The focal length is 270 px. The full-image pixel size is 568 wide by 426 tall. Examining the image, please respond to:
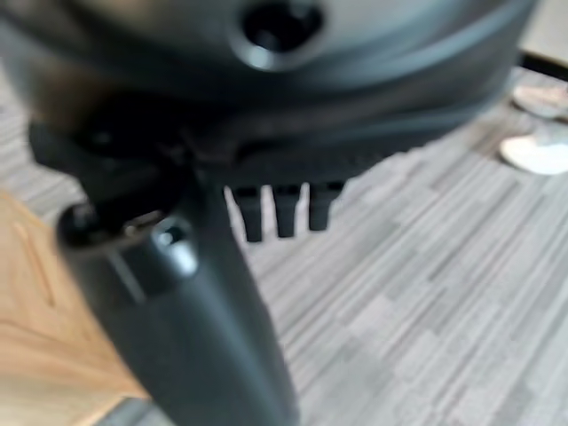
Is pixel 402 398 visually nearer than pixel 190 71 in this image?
No

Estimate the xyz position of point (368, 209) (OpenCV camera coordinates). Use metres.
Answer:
(0.216, -0.031, 0.675)

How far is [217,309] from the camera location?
6.2 cm

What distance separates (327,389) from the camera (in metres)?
0.478

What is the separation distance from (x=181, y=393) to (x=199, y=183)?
0.051 metres

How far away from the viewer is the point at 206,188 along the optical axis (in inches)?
2.55

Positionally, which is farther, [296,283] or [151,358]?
[296,283]

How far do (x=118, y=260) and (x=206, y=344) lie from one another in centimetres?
2.7

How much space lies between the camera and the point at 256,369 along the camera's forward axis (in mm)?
72

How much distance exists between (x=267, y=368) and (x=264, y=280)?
53.9 cm

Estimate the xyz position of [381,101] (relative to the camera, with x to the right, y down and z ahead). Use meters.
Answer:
(0.019, -0.024, 0.052)

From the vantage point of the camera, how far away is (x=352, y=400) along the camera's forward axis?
0.464 metres

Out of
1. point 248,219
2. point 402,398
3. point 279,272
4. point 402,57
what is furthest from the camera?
point 279,272

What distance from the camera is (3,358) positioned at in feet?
0.797

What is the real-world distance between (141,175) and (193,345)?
39 millimetres

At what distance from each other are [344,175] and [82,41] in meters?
0.065

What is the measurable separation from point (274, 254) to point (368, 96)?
595mm

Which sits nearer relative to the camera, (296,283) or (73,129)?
(73,129)

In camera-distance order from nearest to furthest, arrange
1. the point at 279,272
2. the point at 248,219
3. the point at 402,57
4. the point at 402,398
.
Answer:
the point at 402,57 → the point at 248,219 → the point at 402,398 → the point at 279,272

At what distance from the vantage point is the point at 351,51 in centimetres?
4.7

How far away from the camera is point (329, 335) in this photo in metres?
0.524

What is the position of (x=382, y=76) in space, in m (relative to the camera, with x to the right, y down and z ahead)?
(0.018, -0.026, 0.049)

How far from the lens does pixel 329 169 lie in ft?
0.240
